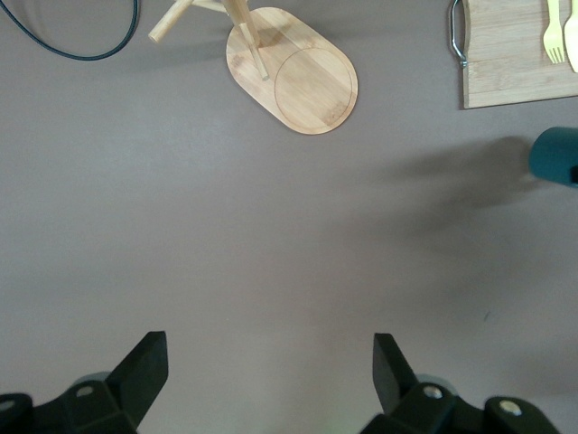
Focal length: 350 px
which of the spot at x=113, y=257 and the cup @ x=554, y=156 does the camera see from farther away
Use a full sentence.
From the camera's viewpoint, the farther of the spot at x=113, y=257 and the cup @ x=554, y=156 is the spot at x=113, y=257.
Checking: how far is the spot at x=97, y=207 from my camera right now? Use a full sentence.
The distance between the lens and the spot at x=97, y=207 is 0.597 metres.
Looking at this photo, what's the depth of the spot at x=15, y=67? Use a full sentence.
In camera coordinates, the spot at x=15, y=67 has a depth of 0.555 metres.
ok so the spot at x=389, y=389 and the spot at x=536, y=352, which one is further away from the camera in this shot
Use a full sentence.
Comparing the spot at x=536, y=352 and the spot at x=389, y=389, the more distant object is the spot at x=536, y=352.
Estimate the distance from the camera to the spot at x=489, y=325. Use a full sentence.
In this image, the depth of the spot at x=489, y=325 is roughly 0.622 metres.
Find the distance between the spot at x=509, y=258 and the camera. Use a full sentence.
Relative to the camera, the spot at x=509, y=258 sits at a depth of 0.597 metres.
